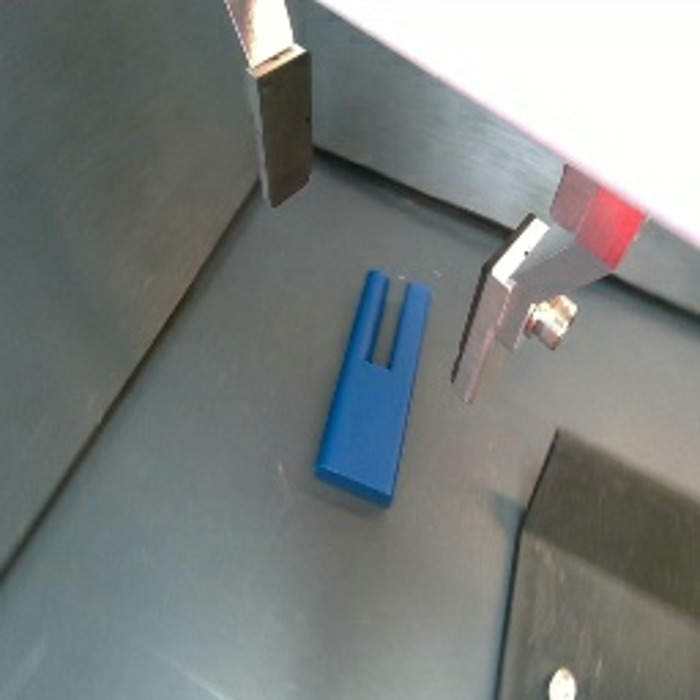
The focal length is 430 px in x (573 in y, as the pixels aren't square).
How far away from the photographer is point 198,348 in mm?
244

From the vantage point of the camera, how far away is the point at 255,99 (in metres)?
0.146

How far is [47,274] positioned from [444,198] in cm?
23.4

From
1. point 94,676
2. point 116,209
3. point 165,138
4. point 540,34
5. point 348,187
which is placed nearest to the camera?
point 540,34

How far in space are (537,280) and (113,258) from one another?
0.206m

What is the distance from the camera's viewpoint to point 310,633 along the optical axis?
0.186 metres

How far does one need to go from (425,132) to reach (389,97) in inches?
1.22

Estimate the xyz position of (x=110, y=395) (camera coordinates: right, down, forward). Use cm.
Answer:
(-11.8, 1.6, 21.7)

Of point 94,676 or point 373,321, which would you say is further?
point 373,321

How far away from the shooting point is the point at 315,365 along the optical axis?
0.799 feet

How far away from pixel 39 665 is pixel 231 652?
0.077m

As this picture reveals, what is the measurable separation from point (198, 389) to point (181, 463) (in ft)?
0.106

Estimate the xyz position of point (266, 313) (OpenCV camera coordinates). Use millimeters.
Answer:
(-45, -18, 257)

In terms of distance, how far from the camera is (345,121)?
30.3 cm

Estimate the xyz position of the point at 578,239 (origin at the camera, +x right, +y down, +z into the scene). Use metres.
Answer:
(0.051, -0.018, 0.091)

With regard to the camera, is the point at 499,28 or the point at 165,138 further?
the point at 165,138

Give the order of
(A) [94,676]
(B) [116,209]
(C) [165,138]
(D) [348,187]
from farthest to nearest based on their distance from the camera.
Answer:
(D) [348,187] → (C) [165,138] → (B) [116,209] → (A) [94,676]

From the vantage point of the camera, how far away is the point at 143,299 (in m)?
0.232

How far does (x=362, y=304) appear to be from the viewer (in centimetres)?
24.7

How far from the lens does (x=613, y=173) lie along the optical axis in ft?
0.212

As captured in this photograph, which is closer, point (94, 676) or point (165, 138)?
point (94, 676)

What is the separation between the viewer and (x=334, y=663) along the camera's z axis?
18.2cm
